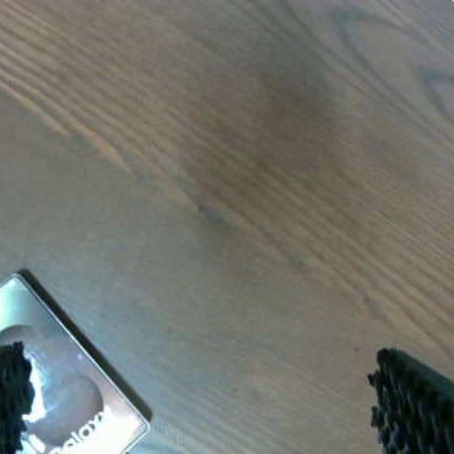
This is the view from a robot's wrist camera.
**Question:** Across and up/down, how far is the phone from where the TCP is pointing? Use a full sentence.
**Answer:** Depth aside, aligning with the phone needs a move of 3.9 inches left and 8.1 inches down.

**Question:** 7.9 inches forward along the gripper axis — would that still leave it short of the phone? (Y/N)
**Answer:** N

